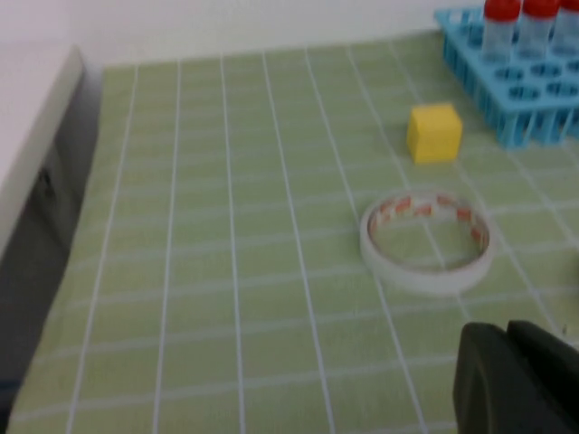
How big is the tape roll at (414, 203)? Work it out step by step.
True span ≈ 9.1 cm
Edges: (360, 244), (495, 244)
Span in pixels = 495 - 360 = 135 px
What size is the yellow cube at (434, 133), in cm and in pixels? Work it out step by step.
True span ≈ 4.9 cm
Edges: (434, 105), (434, 161)
Span in pixels = 161 - 105 = 56 px
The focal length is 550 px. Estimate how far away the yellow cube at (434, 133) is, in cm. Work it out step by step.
Distance from the camera = focal length * true span / span in pixels = 550 * 4.9 / 56 = 48.1 cm
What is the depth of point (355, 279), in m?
0.387
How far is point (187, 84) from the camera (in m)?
0.629
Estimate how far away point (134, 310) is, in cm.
37.9
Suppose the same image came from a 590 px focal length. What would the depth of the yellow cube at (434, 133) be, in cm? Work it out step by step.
Distance from the camera = focal length * true span / span in pixels = 590 * 4.9 / 56 = 51.6 cm
